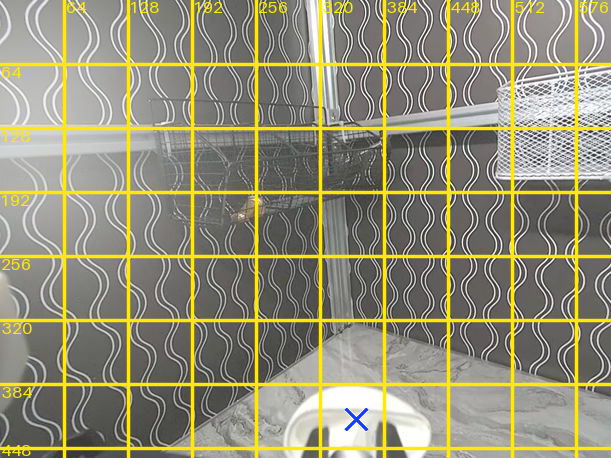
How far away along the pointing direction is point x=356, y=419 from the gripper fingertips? Close to 16mm.
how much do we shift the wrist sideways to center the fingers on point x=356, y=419 It's 3mm to the right.
